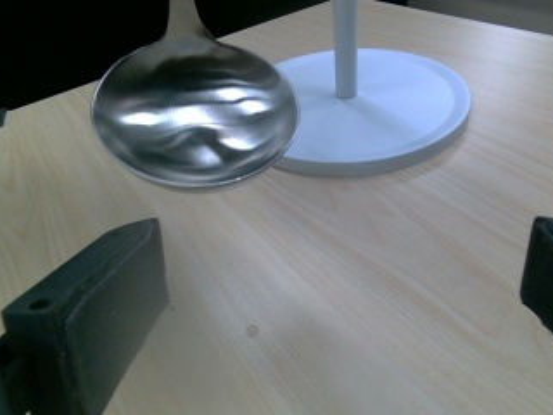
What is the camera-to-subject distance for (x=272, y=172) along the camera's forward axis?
0.916ft

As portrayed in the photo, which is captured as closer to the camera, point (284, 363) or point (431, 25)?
point (284, 363)

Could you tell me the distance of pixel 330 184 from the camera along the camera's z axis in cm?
25.9

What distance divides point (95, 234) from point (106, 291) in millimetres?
210

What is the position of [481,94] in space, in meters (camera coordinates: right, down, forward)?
(0.182, -0.101, 0.318)

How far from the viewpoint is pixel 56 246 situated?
0.838ft

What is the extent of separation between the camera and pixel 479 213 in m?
0.22

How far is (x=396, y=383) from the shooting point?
155 mm

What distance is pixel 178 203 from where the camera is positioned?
0.881 feet

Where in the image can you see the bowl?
(194,118)

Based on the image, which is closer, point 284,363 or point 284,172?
point 284,363

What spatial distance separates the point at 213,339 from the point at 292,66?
0.29 metres

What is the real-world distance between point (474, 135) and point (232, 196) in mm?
188

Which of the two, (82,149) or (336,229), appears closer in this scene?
(336,229)

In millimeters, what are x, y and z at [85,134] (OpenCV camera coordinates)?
(-178, -69, 368)

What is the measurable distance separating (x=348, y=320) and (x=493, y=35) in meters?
0.40

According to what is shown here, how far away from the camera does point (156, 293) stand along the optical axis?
0.284 ft

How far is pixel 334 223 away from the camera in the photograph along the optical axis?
230mm
